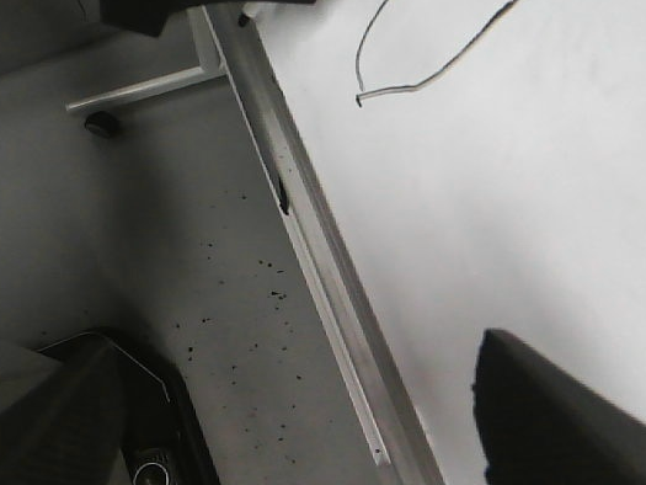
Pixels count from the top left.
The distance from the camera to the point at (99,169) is 1225 mm.
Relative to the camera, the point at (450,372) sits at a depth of 242 mm.
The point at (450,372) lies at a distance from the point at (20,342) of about 1086 mm.
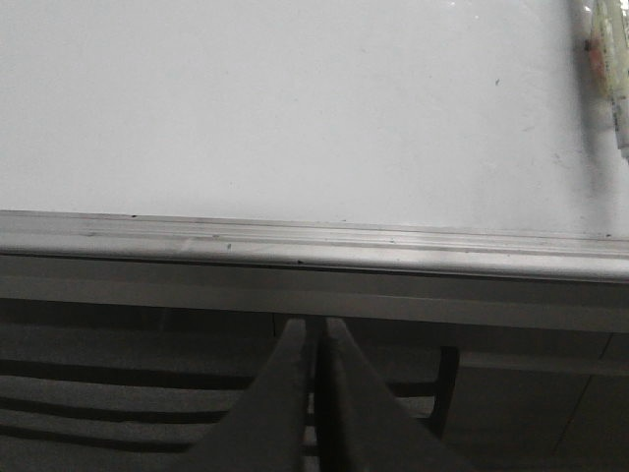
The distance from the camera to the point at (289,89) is 231 mm.
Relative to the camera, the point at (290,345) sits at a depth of 96 mm.
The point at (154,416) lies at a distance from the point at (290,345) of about 307 mm.
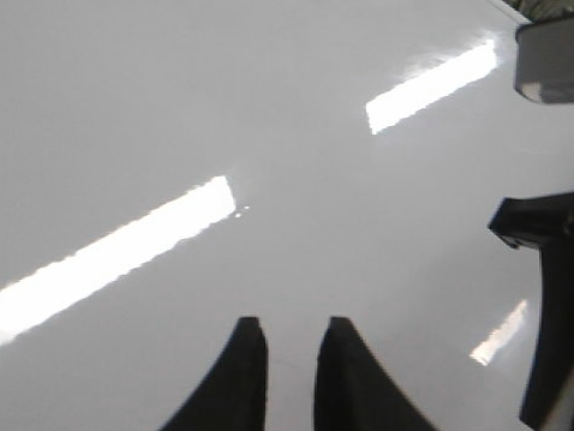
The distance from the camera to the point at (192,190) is 428 mm.
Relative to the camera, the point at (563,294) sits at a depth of 225 mm.
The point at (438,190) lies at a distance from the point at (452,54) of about 205 mm.
